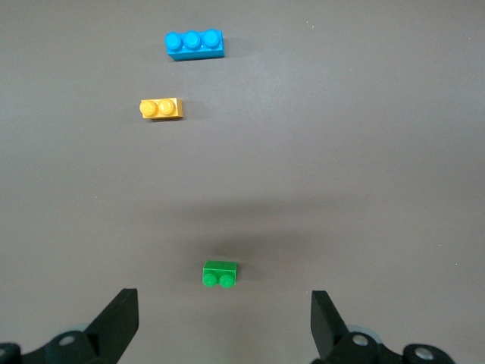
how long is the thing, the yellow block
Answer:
About 7.2 cm.
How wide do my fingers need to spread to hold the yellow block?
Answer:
About 3.4 cm.
